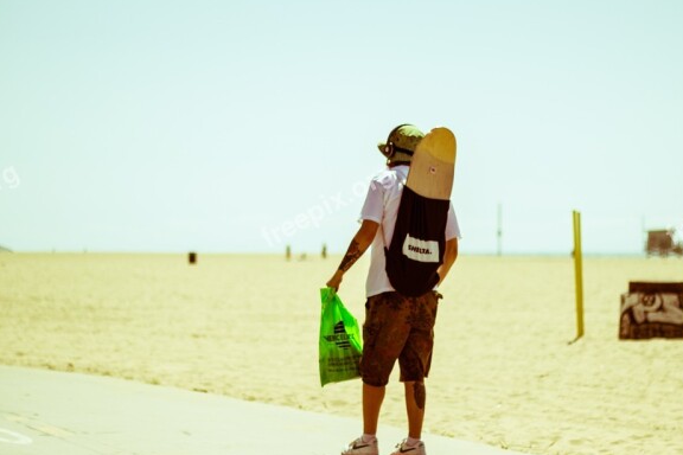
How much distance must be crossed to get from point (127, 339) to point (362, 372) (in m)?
13.7

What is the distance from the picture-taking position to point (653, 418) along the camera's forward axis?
11.0 metres

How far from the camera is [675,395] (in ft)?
42.2

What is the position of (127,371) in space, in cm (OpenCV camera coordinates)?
(-287, 193, 1442)

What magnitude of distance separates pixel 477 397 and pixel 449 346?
6.61m

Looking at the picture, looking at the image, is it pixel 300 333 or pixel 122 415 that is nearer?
pixel 122 415

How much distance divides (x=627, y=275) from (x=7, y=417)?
172 ft

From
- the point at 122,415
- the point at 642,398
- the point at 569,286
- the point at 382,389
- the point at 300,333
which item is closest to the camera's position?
the point at 382,389

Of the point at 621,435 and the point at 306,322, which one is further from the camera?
the point at 306,322

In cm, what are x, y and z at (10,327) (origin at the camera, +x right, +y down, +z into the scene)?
(-672, 203, 2185)

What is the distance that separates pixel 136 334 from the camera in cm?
2073

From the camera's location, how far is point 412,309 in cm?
647

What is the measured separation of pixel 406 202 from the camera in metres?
6.43

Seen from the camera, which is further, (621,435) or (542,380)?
(542,380)

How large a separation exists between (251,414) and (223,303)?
22.0 meters

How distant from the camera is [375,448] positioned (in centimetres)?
675

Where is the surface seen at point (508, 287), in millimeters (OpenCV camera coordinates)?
(6650, 2391, 42706)

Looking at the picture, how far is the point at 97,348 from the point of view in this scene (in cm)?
1771

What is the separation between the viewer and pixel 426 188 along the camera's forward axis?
6.48 metres

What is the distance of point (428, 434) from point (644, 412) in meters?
3.66

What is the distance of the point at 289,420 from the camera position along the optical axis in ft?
29.9

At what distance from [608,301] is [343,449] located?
25.5 meters

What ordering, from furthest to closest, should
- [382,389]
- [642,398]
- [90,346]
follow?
[90,346] > [642,398] > [382,389]
